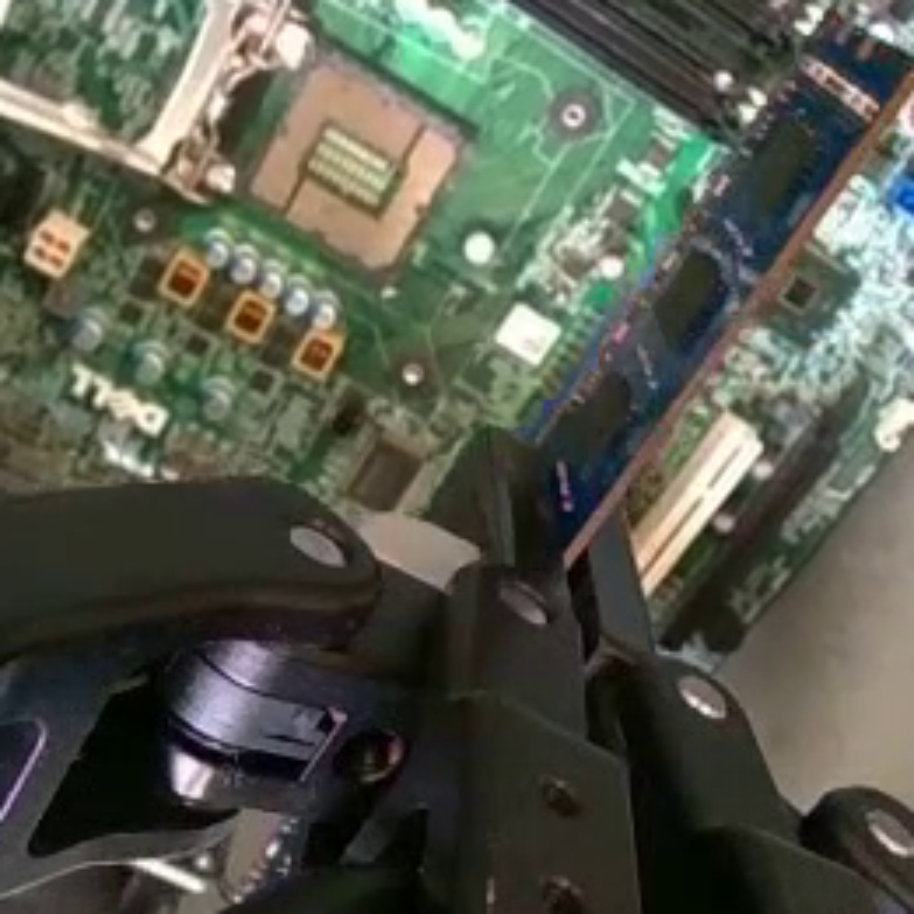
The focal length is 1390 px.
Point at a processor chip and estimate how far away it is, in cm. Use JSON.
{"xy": [358, 162], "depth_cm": 32.9}
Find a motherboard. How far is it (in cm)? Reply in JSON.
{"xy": [365, 40], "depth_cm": 31.6}
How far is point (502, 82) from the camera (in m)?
0.321
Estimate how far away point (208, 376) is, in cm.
35.5
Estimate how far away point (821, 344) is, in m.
0.352
